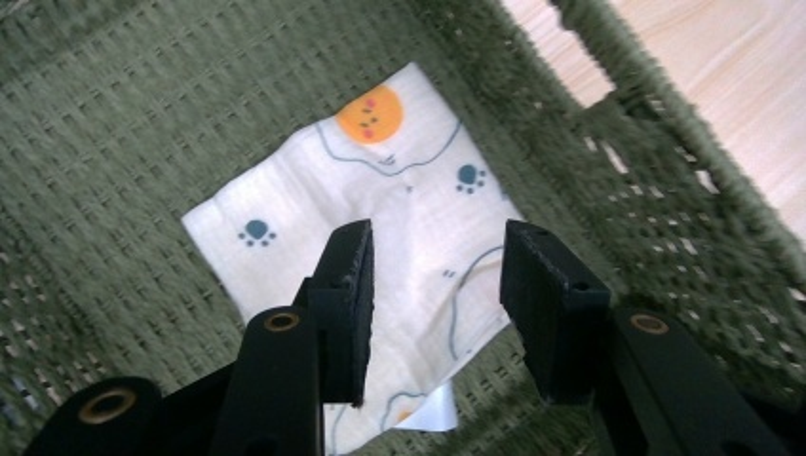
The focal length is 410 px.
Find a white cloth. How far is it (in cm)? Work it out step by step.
Position in the image: (384, 166)
Opposite edges: (297, 134), (450, 374)
Apparent size = √((450 - 297)² + (374 - 134)²) = 285 px
True size ≈ 14.4 cm
Distance = focal length · true size / apparent size = 410 · 14.4 / 285 = 20.7 cm
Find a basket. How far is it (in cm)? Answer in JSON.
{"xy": [158, 90], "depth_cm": 23.1}
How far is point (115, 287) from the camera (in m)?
0.22
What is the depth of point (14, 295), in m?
0.20
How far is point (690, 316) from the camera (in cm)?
19.3
